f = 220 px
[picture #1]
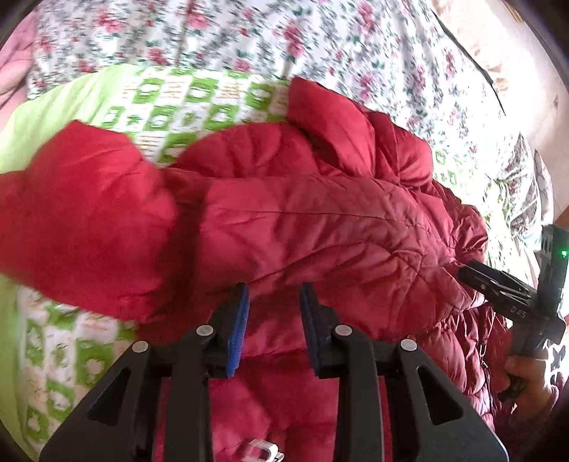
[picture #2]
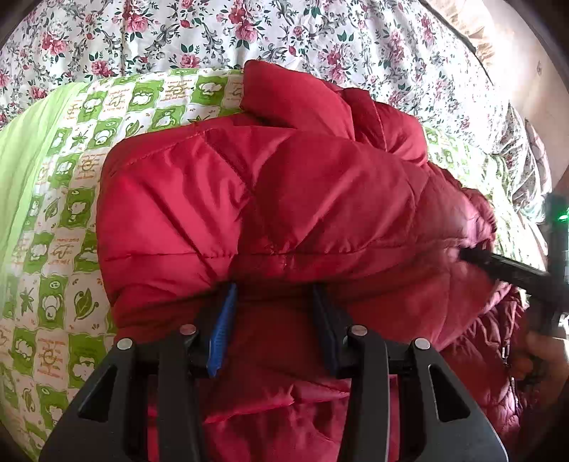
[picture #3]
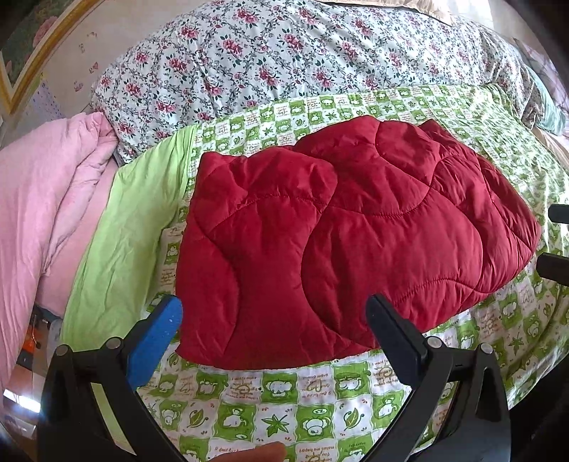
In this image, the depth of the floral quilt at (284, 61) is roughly 417 mm.
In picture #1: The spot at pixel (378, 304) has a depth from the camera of 137 mm.
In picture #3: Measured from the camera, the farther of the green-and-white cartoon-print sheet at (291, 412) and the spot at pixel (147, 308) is the spot at pixel (147, 308).
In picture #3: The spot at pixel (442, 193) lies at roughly 196 mm from the camera.
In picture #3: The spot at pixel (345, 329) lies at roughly 168 mm from the camera.
